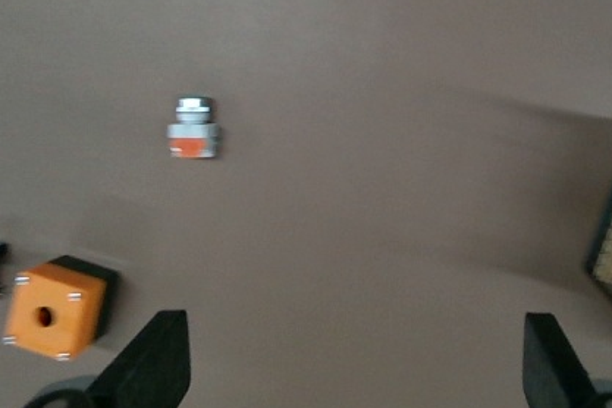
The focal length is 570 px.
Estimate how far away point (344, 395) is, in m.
0.60
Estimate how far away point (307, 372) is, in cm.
60.7
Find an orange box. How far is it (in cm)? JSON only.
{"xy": [59, 310], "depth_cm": 56.2}
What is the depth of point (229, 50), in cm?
59.3
